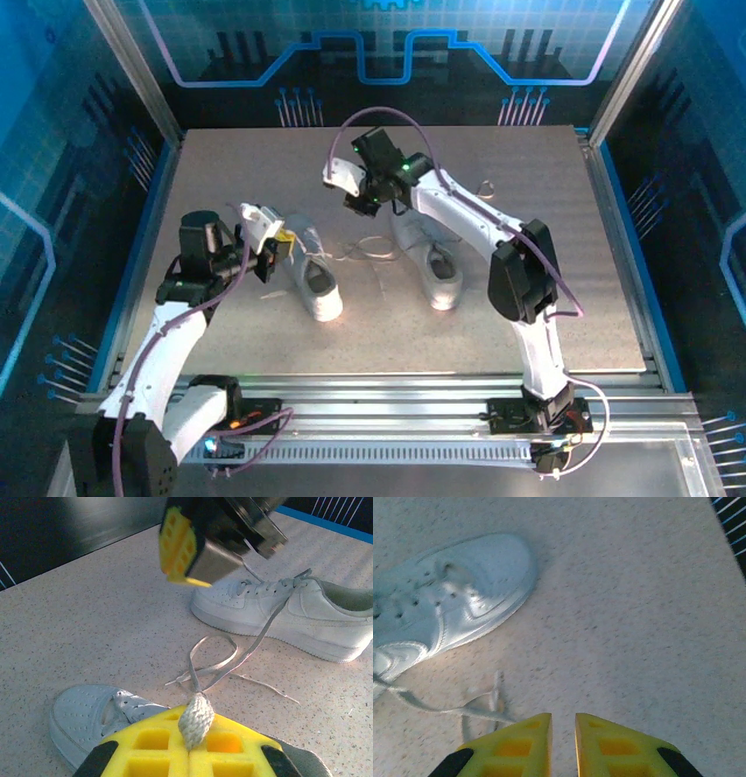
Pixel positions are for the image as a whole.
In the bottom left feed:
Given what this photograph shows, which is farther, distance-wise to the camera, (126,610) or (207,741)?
(126,610)

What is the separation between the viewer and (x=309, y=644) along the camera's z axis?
345mm

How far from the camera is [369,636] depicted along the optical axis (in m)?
0.305

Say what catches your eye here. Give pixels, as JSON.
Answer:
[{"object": "thin white woven lace", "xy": [195, 715]}]

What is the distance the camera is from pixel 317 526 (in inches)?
25.59

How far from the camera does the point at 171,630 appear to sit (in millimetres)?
388

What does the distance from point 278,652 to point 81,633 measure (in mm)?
327

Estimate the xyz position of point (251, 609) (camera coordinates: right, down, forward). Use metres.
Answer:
(0.099, -0.040, 0.342)

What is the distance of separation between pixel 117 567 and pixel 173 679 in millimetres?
311

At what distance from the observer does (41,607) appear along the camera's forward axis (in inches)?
16.54

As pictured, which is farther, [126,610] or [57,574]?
[57,574]

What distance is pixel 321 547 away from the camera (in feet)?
1.880

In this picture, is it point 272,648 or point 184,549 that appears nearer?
point 184,549

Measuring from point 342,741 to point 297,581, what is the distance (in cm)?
21.0

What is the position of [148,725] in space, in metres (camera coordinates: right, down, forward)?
(-0.012, 0.029, 0.073)

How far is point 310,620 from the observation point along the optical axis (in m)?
0.311

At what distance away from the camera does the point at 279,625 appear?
34.4 centimetres

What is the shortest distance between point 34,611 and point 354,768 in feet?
1.752
